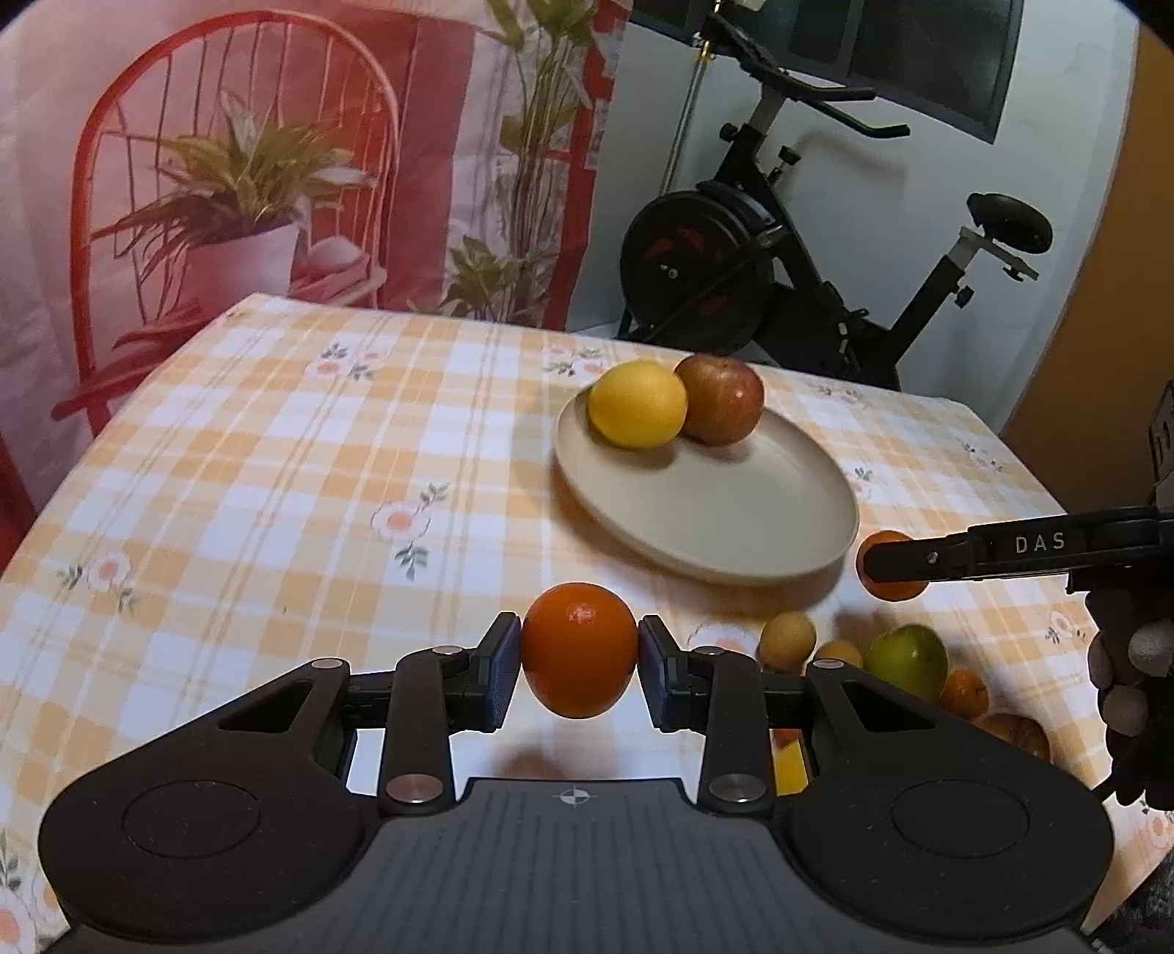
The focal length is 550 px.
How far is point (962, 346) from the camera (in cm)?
116.6
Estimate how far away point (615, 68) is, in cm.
79.1
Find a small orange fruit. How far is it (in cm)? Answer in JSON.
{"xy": [963, 693], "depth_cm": 21.1}
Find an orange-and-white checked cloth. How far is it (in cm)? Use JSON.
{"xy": [320, 481], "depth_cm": 29.0}
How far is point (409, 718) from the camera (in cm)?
7.9
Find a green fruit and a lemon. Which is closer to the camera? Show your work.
Green fruit: pixel (907, 657), depth ~ 21.3 cm
Lemon: pixel (637, 405), depth ~ 32.5 cm
Comparison: 21.3 < 32.5
Closer: green fruit
